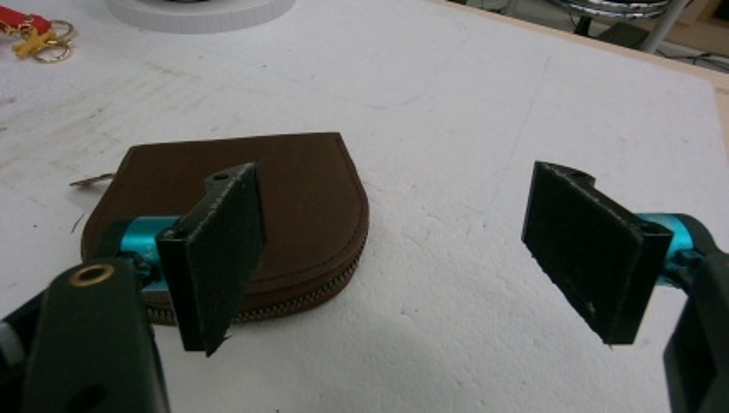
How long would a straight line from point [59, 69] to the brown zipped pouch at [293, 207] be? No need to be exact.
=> roughly 233 mm
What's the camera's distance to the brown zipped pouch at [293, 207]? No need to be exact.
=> I'd estimate 147 mm.
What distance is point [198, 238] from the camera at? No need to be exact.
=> Maybe 69 mm.
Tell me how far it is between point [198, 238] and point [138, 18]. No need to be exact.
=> Estimated: 318 mm.
